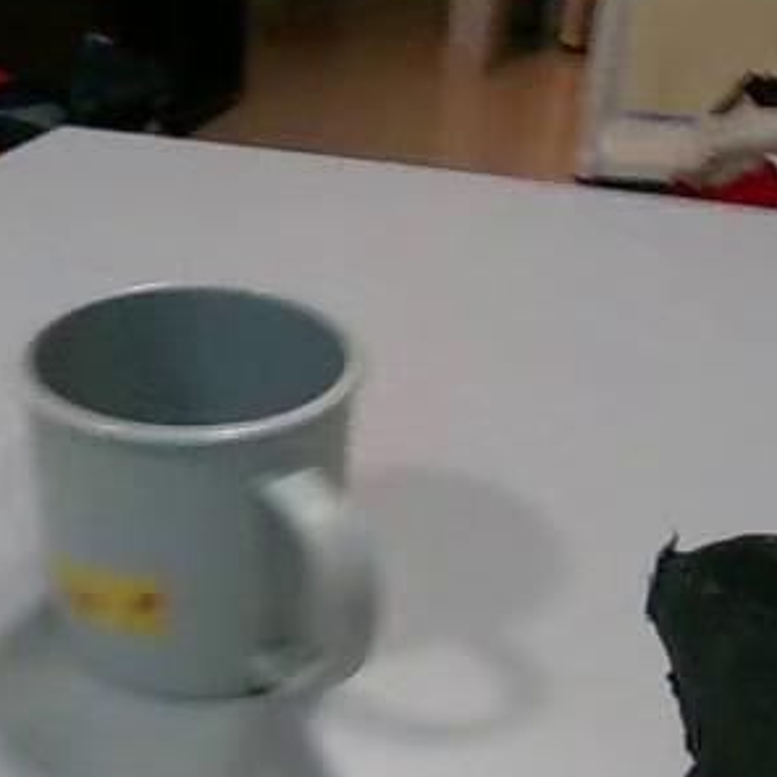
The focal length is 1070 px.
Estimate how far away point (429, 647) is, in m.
0.28
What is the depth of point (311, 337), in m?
0.26
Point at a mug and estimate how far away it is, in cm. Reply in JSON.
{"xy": [187, 484], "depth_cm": 22.2}
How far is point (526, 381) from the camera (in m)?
0.40
